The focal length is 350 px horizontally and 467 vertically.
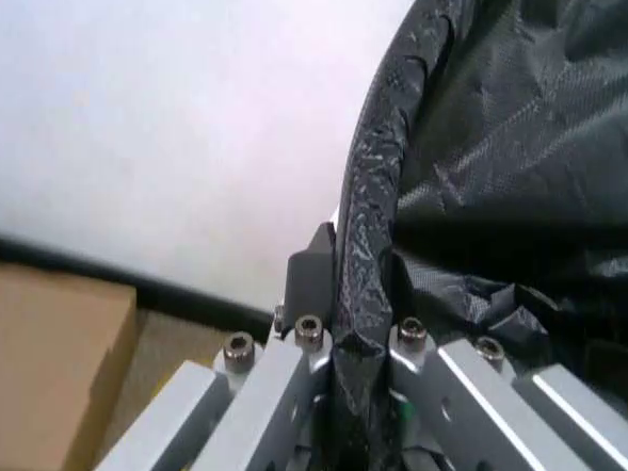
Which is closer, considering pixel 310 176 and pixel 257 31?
pixel 257 31

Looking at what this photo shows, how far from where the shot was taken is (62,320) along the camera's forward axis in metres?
0.428

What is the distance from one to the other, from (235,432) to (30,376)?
446 mm

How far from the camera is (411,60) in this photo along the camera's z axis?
0.354ft

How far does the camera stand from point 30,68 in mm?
382

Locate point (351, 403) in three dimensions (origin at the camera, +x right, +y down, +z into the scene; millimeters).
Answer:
(9, 32, 85)

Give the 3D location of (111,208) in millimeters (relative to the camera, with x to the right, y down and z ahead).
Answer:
(-272, -27, 456)

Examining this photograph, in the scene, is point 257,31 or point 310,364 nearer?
point 310,364

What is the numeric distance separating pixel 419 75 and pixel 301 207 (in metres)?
0.328

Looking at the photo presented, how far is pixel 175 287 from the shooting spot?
510mm

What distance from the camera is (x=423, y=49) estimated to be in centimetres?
10.9

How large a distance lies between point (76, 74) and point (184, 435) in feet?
1.400

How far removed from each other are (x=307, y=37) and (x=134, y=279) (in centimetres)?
36.7

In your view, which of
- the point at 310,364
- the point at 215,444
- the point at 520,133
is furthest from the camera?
the point at 520,133

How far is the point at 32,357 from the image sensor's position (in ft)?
1.278

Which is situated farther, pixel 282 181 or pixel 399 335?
pixel 282 181

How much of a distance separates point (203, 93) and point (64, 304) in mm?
284

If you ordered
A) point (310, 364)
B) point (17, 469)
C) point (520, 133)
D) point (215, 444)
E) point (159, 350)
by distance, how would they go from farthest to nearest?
point (159, 350) > point (17, 469) > point (520, 133) > point (310, 364) > point (215, 444)

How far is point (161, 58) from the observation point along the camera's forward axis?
364 millimetres

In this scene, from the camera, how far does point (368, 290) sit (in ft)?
0.305

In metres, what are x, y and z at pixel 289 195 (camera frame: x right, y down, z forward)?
(-0.030, -0.036, 0.424)

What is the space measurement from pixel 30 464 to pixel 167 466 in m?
0.387

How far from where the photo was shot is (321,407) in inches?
3.55
